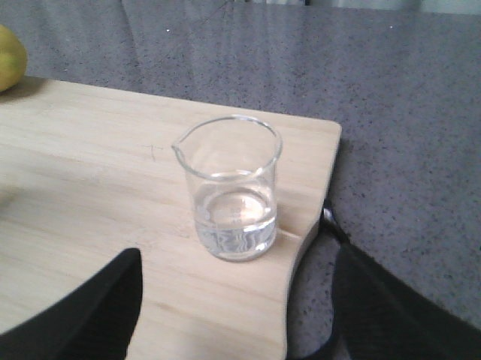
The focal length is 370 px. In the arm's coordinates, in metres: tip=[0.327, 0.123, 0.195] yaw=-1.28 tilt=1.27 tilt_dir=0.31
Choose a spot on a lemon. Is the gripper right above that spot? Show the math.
Lemon: at (12, 50)
Where the gripper would land: (257, 357)
Error right in the picture ≈ -0.194 m
Error up in the picture ≈ 0.248 m
Picture right, in the arm's axes = (cos(yaw), sin(yaw)) = (cos(-1.28), sin(-1.28)) = (0.287, -0.958)
Picture up, in the arm's axes = (-sin(yaw), cos(yaw)) = (0.958, 0.287)
Move = error right * picture right + error up * picture up = -0.194 * (0.287, -0.958) + 0.248 * (0.958, 0.287) = (0.182, 0.257) m
Goal = tip + move = (0.327, 0.123) + (0.182, 0.257) = (0.509, 0.380) m
Distance to move = sqrt(0.182^2 + 0.257^2) = 0.315 m
Lined up (within 0.02 m)? 0.315 >= 0.02, so no
